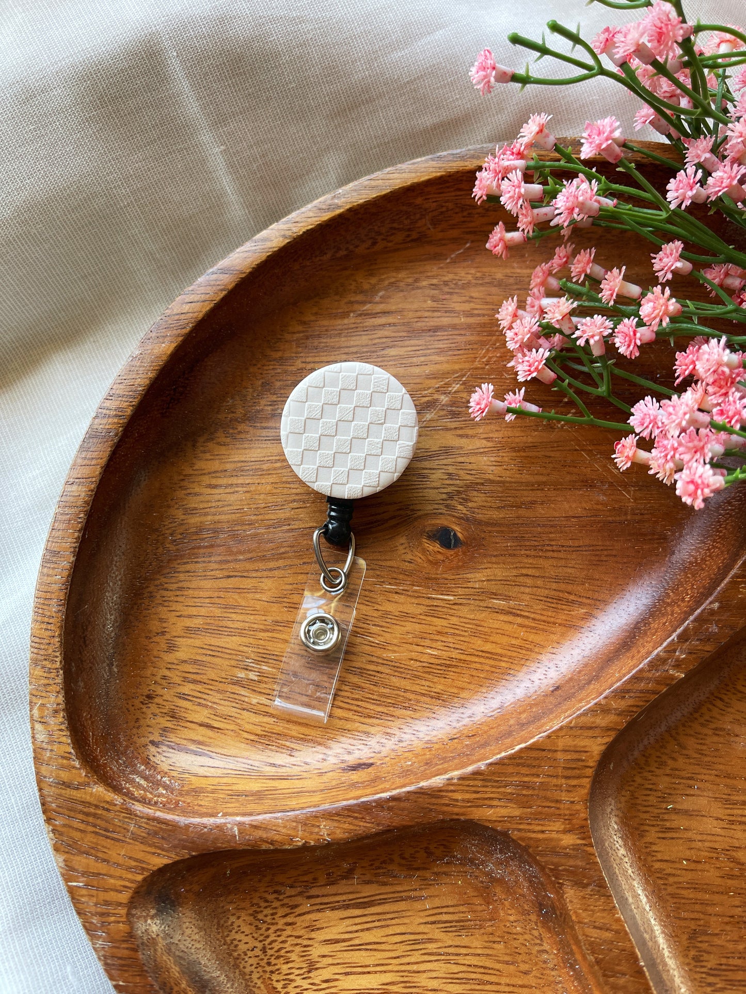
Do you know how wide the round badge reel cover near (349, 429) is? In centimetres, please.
3.5 cm or so.
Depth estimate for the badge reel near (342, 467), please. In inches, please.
The badge reel near (342, 467) sits about 10.4 in away.
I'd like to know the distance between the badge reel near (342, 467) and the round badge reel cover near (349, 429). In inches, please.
About 0.4 in.
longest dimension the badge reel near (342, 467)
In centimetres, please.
9.2 cm or so.
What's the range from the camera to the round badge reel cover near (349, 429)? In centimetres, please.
Around 26.5 cm.
